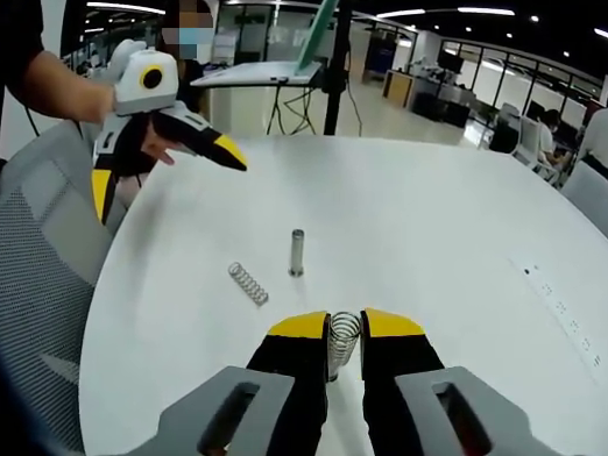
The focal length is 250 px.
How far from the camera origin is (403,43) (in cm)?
443.4

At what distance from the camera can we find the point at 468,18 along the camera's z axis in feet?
9.720

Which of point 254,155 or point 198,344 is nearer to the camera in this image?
point 198,344

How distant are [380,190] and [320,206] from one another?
12.4cm

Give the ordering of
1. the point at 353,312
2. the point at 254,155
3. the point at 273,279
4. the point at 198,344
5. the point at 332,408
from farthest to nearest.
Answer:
the point at 254,155 → the point at 273,279 → the point at 353,312 → the point at 198,344 → the point at 332,408

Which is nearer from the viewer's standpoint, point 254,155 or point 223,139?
point 223,139

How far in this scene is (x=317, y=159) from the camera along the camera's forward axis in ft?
1.577

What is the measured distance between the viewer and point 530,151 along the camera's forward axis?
5.034 feet

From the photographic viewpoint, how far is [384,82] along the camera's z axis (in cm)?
454.4

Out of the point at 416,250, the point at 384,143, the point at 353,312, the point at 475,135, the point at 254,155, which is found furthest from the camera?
the point at 475,135

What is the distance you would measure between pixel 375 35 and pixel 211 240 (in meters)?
6.365

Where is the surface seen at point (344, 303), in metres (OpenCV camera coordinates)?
(0.039, 0.076, 0.240)

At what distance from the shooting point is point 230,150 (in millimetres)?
247

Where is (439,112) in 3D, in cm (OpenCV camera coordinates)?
(269.4, -232.3, 404.6)

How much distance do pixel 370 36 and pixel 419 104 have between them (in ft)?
7.321

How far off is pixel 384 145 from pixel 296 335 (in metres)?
0.598

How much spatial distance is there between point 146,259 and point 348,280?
0.239m

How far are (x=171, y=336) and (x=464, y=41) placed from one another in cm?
704.2

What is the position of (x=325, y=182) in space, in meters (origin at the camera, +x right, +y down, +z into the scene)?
(0.036, -0.079, 0.418)

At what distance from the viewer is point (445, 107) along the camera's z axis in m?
3.955

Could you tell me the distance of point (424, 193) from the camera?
41.8 centimetres

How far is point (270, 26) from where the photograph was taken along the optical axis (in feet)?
13.563

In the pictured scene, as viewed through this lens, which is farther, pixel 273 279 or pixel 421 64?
pixel 421 64
